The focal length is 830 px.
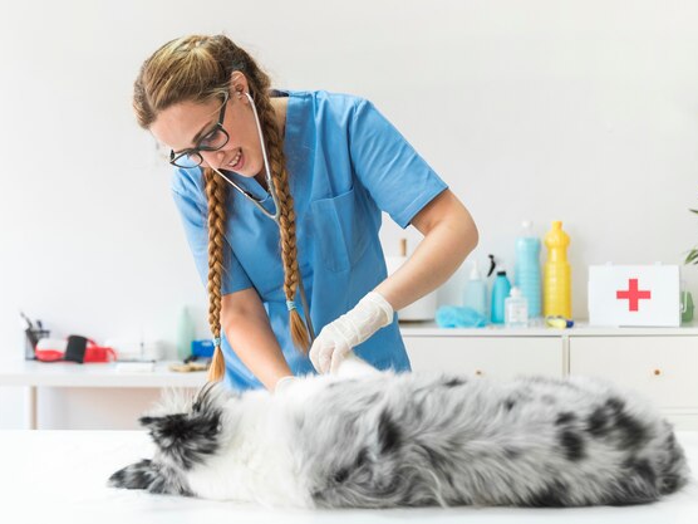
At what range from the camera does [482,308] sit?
3.10 metres

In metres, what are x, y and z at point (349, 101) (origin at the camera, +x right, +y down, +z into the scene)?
(0.00, -0.31, 1.61)

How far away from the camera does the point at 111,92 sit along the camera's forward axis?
10.8 ft

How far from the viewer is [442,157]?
10.5 feet

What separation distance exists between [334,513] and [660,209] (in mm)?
2620

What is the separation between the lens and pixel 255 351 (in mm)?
1574

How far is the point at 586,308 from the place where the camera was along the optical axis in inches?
125

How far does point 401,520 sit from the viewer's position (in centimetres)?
84

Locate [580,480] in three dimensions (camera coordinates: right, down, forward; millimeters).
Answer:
(242, 228, 868)

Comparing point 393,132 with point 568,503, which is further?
point 393,132

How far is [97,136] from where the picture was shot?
3290 mm

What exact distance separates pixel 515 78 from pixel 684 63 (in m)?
0.64

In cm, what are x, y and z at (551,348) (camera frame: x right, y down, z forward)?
(68, 29, 278)

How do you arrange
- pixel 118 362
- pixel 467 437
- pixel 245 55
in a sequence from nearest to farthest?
pixel 467 437 < pixel 245 55 < pixel 118 362

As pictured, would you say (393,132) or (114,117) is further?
(114,117)

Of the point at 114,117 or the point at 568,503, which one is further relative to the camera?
the point at 114,117

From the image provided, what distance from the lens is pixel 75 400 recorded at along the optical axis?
10.7 ft

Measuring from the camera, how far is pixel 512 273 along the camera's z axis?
3.18 m

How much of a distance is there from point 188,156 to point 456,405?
78 cm

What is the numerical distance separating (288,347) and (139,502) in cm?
76

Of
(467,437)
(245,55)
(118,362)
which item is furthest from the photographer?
(118,362)

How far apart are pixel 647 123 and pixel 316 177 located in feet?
6.55

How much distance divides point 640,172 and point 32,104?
239 centimetres
